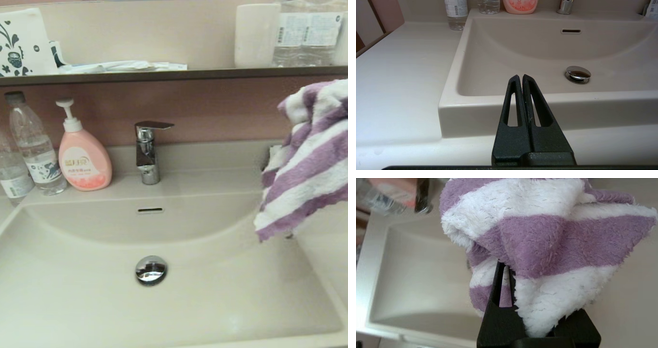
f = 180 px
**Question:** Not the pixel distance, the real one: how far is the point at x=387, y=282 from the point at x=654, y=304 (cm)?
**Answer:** ~69cm

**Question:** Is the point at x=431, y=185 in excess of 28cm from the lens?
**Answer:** yep

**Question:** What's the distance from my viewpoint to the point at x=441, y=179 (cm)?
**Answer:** ~43cm

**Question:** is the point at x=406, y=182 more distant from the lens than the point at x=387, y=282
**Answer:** nope

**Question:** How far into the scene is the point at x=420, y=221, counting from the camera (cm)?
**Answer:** ~53cm

